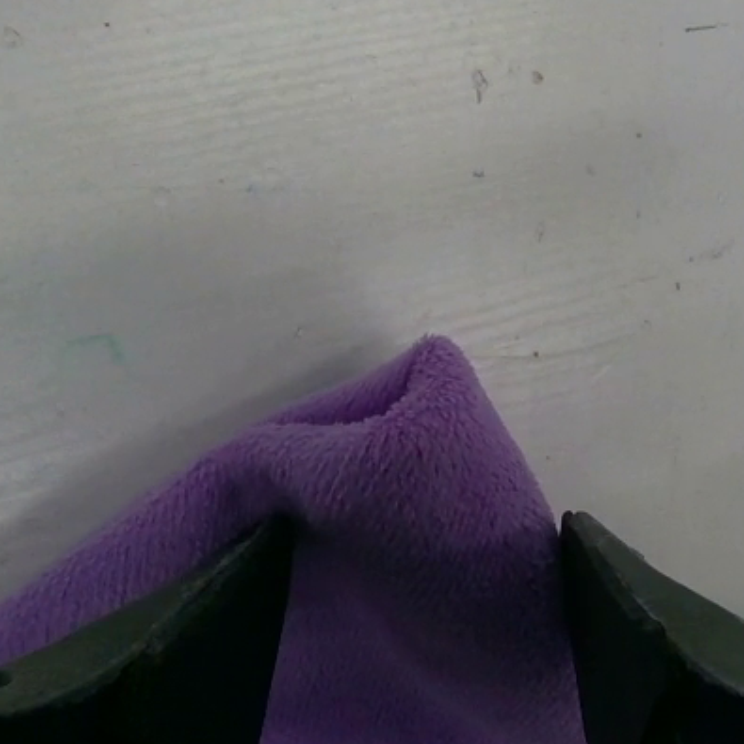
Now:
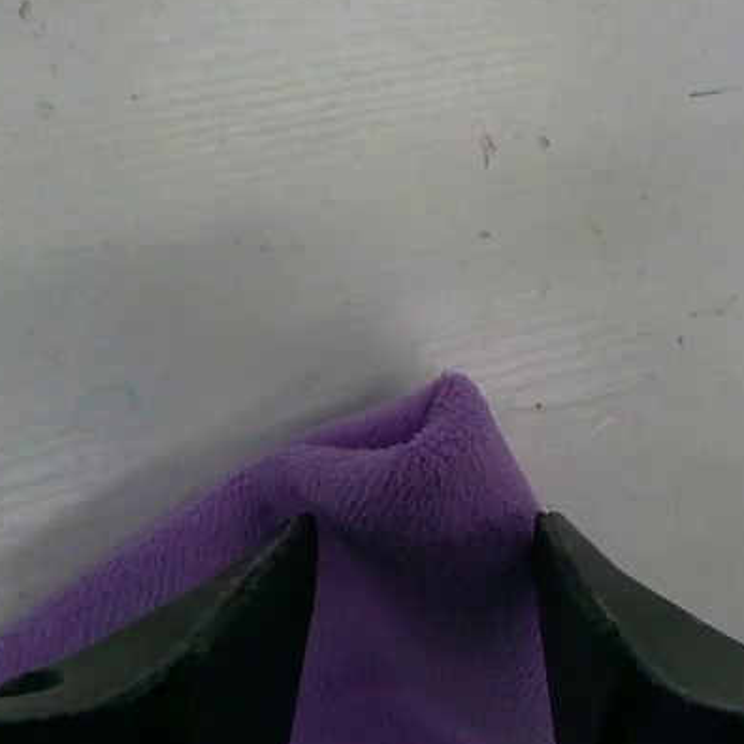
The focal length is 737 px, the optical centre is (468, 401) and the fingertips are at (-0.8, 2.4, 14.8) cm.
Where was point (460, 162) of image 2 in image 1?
[452, 98]
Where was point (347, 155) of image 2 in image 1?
[334, 89]
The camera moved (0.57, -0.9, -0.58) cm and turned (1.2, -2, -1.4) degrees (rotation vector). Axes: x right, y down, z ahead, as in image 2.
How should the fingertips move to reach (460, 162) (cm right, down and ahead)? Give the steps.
Same point in image 1: (452, 98)
Lens distortion: small
Corrected for the turn = (452, 98) rotated by (-1.2, 2, 1.4) degrees = (485, 116)
Disparity in y = 116 − 162 = -46 px
Pixels from centre = 116 − 401 = -285 px
Depth = (focal length × move down − pixels from centre × move ahead) / disparity = (737 × (-0.9) − (-285) × (-0.58)) / (-46) = (-663.3 − 165.3) / (-46) = -828.6 / (-46) = 18.0 cm
Right of the camera = (x − centre x) × depth / focal length = (460 − 468) × 18.0 / 737 = -0.2 cm
Down from the camera = (y − centre y) × depth / focal length = (162 − 401) × 18.0 / 737 = -5.8 cm
Offset = (right, down, depth) − fingertips = (-0.2, -5.8, 18.0) − (-0.8, 2.4, 14.8) = (0.6, -8.2, 3.2) cm
Between the fingers? no
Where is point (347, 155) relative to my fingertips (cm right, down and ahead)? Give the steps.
Same point in image 1: (334, 89)
Lens distortion: small
Corrected for the turn = (334, 89) rotated by (-1.2, 2, 1.4) degrees = (369, 106)
Disparity in y = 106 − 155 = -49 px
Pixels from centre = 106 − 401 = -295 px
Depth = (focal length × move down − pixels from centre × move ahead) / disparity = (737 × (-0.9) − (-295) × (-0.58)) / (-49) = (-663.3 − 171.1) / (-49) = -834.4 / (-49) = 17.0 cm
Right of the camera = (x − centre x) × depth / focal length = (347 − 468) × 17.0 / 737 = -2.8 cm
Down from the camera = (y − centre y) × depth / focal length = (155 − 401) × 17.0 / 737 = -5.7 cm
Offset = (right, down, depth) − fingertips = (-2.8, -5.7, 17.0) − (-0.8, 2.4, 14.8) = (-2.0, -8.1, 2.2) cm
Between the fingers? no
